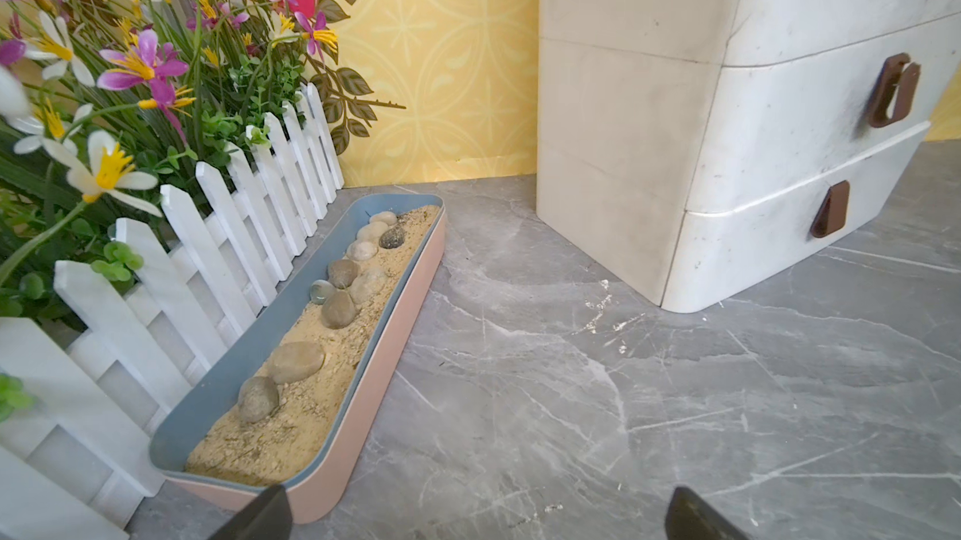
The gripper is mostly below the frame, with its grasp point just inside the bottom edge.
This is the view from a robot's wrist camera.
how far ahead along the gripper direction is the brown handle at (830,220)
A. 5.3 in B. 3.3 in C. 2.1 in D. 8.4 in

D. 8.4 in

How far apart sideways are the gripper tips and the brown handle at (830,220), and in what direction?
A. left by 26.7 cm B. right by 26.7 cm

B. right by 26.7 cm

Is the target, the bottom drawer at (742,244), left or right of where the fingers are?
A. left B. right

B. right

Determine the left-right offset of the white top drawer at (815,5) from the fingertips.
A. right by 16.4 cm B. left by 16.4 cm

A. right by 16.4 cm

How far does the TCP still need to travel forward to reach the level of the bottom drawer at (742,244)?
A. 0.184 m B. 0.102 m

A. 0.184 m

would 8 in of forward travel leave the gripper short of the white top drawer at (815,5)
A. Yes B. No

B. No

